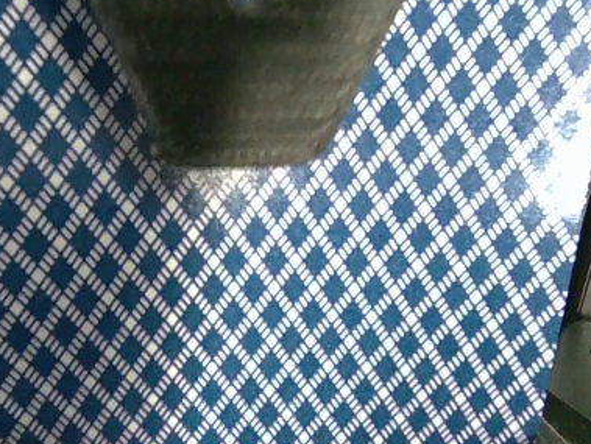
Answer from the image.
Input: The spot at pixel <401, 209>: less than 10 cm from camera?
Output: yep
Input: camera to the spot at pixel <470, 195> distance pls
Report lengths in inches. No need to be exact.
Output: roughly 3 in
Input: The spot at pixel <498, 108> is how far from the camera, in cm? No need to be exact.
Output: roughly 7 cm
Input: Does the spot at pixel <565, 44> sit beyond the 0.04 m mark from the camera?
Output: yep
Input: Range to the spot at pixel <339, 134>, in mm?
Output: roughly 63 mm
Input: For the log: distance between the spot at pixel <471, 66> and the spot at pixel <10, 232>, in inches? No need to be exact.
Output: roughly 2 in
